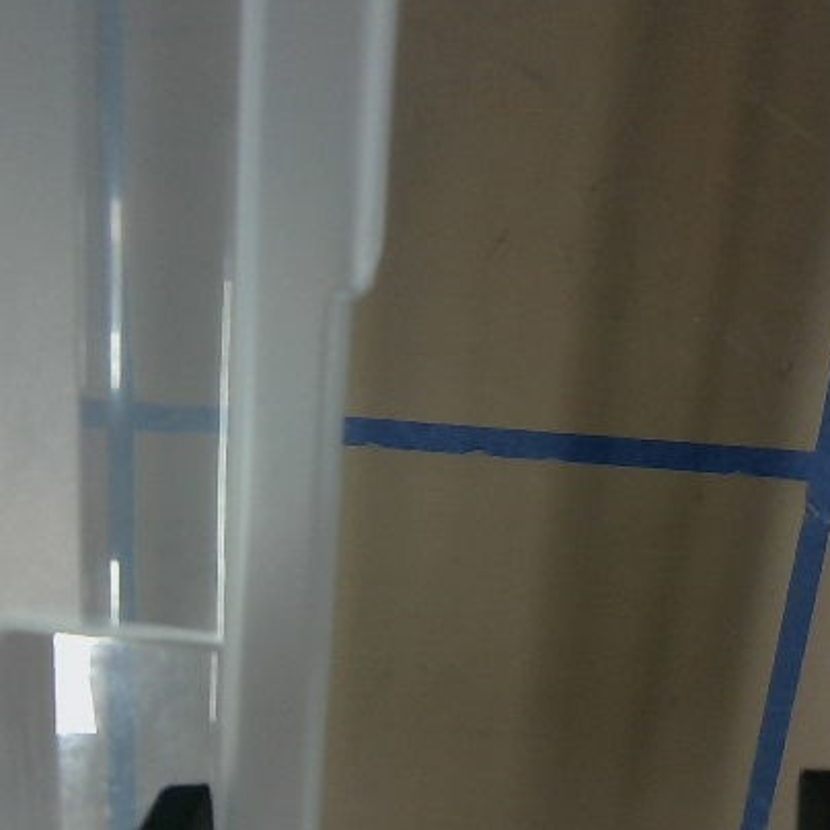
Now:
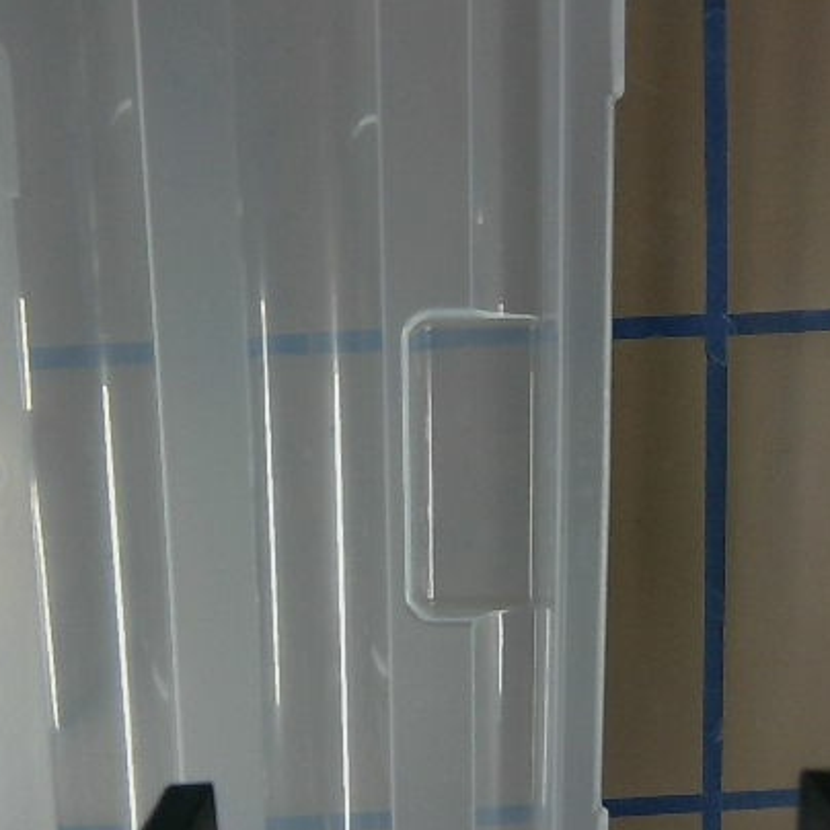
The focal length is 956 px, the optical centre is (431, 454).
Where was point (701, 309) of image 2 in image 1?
[810, 445]
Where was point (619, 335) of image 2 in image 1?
[685, 463]
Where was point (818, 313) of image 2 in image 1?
out of view
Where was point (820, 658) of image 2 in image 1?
out of view
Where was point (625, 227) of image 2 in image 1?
[725, 322]
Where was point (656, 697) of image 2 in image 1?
out of view
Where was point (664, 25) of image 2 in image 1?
out of view
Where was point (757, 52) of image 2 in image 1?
out of view
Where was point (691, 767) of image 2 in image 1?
out of view
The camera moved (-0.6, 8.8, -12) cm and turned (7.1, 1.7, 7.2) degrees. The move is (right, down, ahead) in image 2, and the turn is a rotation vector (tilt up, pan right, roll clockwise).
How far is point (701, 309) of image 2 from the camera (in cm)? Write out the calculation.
Same point in image 1: (810, 445)
Lens distortion: small
Corrected for the turn = (810, 445) rotated by (-7.1, -1.7, -7.2) degrees = (782, 518)
Parallax in y = 518 − 309 = 209 px
Pixels from centre = 518 − 454 = 64 px
Depth = (focal length × move down − pixels from centre × move ahead) / parallax = (956 × 8.8 − 64 × (-12)) / 209 = (8412.8 − (-768)) / 209 = 9180.8 / 209 = 43.9 cm
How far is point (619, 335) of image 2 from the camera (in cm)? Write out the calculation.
Same point in image 1: (685, 463)
Lens distortion: small
Corrected for the turn = (685, 463) rotated by (-7.1, -1.7, -7.2) degrees = (663, 551)
Parallax in y = 551 − 335 = 216 px
Pixels from centre = 551 − 454 = 97 px
Depth = (focal length × move down − pixels from centre × move ahead) / parallax = (956 × 8.8 − 97 × (-12)) / 216 = (8412.8 − (-1164)) / 216 = 9576.8 / 216 = 44.3 cm
